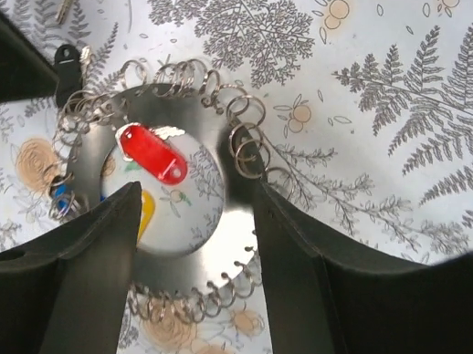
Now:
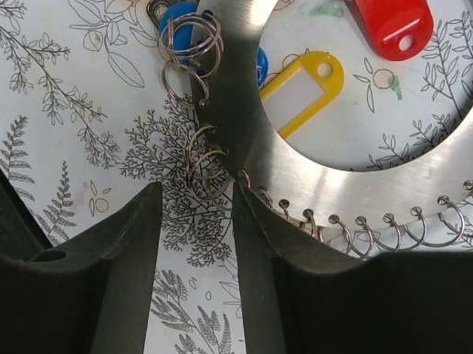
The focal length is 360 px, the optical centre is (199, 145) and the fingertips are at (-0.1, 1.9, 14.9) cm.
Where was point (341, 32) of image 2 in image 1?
[142, 176]
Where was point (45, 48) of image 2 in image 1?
[10, 227]
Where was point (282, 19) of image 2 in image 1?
[112, 178]
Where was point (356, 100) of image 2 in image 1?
[167, 213]
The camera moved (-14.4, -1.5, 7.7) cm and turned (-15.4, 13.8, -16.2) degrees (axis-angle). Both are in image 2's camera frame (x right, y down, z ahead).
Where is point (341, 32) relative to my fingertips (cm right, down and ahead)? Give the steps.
Match in image 1: (142, 176)
Lens distortion: small
Corrected for the turn = (142, 176) rotated by (15.4, -13.8, 16.2) degrees = (53, 46)
Disparity in x = 53 - 341 = -288 px
Pixels from centre = 53 - 199 = -146 px
Depth = (focal length × move right - pixels from centre × move ahead) / disparity = (360 × (-14.4) - (-146) × 7.7) / (-288) = (-5184 - (-1124.2)) / (-288) = -4059.8 / (-288) = 14.1 cm
Right of the camera = (x - centre x) × depth / focal length = (341 - 199) × 14.1 / 360 = 5.6 cm
Down from the camera = (y - centre y) × depth / focal length = (32 - 145) × 14.1 / 360 = -4.4 cm
From the fingertips = (right, down, depth) - fingertips = (5.6, -4.4, 14.1) - (-0.1, 1.9, 14.9) = (5.7, -6.3, -0.8) cm
Is that point where the fingertips would close? no
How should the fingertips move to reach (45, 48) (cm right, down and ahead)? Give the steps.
Match in image 1: (10, 227)
Lens distortion: small
Corrected for the turn = (10, 227) rotated by (15.4, -13.8, 16.2) degrees = (-122, 56)
Disparity in x = -122 - 45 = -167 px
Pixels from centre = -122 - 199 = -321 px
Depth = (focal length × move right - pixels from centre × move ahead) / disparity = (360 × (-14.4) - (-321) × 7.7) / (-167) = (-5184 - (-2471.7)) / (-167) = -2712.3 / (-167) = 16.2 cm
Right of the camera = (x - centre x) × depth / focal length = (45 - 199) × 16.2 / 360 = -6.9 cm
Down from the camera = (y - centre y) × depth / focal length = (48 - 145) × 16.2 / 360 = -4.4 cm
From the fingertips = (right, down, depth) - fingertips = (-6.9, -4.4, 16.2) - (-0.1, 1.9, 14.9) = (-6.8, -6.3, 1.3) cm
Is that point where the fingertips would close? no
